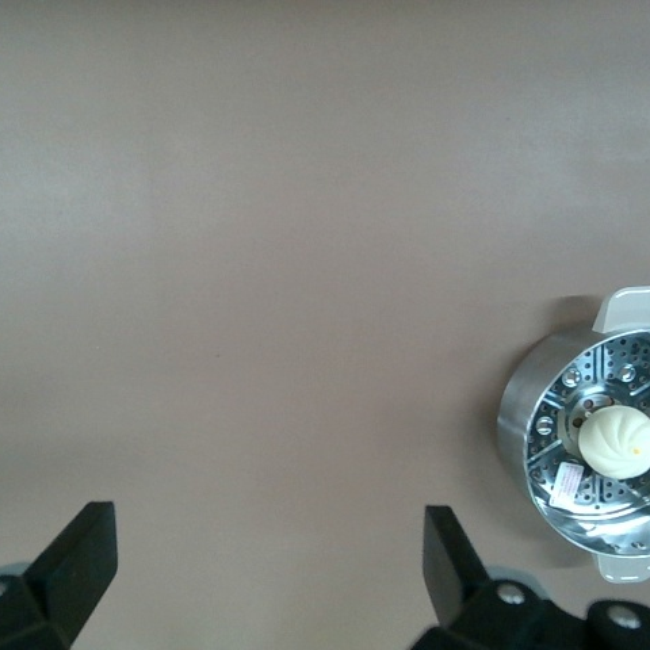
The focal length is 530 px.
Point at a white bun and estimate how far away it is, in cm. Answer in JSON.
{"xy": [620, 439], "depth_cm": 54.8}
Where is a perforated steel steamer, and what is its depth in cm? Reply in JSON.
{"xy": [523, 447], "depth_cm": 52.4}
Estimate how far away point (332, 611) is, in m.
0.628
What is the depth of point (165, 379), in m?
0.579
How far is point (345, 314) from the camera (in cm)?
57.0
